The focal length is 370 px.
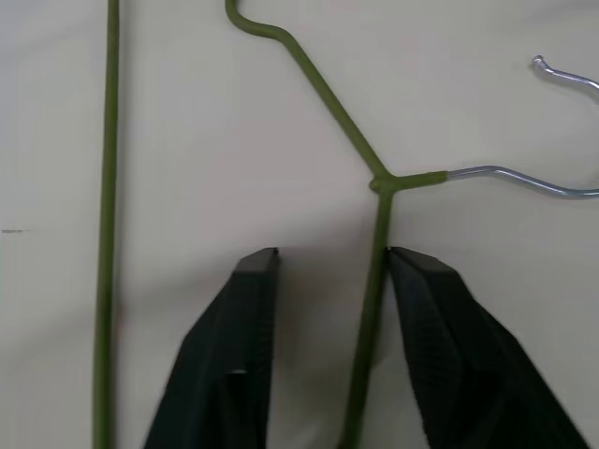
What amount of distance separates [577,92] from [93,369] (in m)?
0.164

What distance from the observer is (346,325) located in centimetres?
9.6

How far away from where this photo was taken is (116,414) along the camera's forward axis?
92 millimetres

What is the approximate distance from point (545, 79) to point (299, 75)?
0.256ft

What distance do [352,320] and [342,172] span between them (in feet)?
0.140

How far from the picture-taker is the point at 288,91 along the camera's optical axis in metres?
0.118

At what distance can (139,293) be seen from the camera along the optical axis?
102 millimetres

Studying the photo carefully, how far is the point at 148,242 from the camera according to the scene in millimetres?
107

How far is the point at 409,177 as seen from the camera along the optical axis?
106mm

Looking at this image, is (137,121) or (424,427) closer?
(424,427)

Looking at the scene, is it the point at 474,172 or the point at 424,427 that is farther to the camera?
the point at 474,172

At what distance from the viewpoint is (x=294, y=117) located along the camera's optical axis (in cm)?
11.5

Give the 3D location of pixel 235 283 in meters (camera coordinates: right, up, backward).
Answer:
(-0.012, -0.012, -0.075)

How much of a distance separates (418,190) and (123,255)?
8.7 cm

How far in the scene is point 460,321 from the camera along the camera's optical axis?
6.6cm

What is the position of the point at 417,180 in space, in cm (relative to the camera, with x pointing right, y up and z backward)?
(3.5, 1.3, -10.5)

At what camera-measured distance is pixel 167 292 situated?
102mm

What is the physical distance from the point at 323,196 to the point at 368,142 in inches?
0.86

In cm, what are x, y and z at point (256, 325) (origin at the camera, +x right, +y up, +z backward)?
(-0.7, -1.8, -6.6)

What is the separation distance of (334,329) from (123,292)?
5.9 cm
